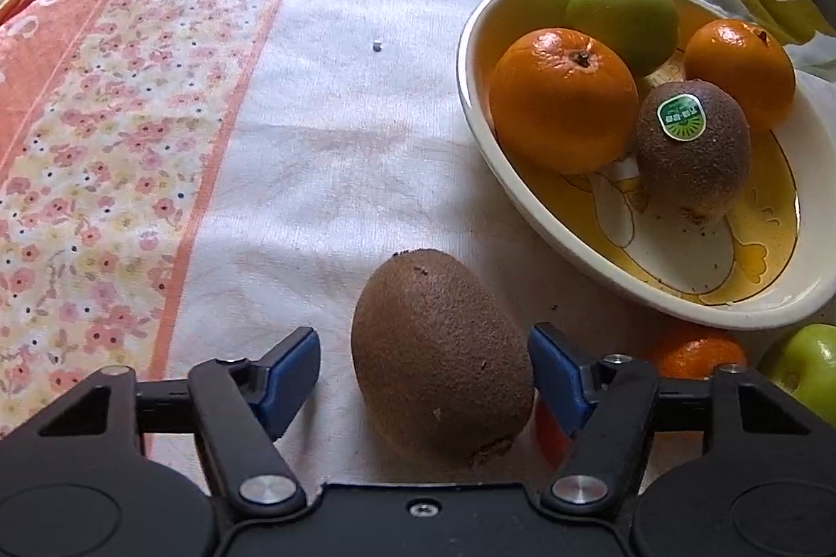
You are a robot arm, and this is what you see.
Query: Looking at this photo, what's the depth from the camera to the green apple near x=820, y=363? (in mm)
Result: 137 millimeters, roughly.
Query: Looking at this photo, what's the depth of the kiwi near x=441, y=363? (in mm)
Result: 124 millimeters, roughly.
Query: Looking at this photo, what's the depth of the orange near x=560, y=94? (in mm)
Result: 180 millimeters, roughly.
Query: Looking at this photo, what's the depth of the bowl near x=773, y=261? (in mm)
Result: 200 millimeters, roughly.
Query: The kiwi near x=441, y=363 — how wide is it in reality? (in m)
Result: I'd estimate 0.046 meters.
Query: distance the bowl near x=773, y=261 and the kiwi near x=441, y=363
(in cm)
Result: My estimate is 17.1 centimeters.
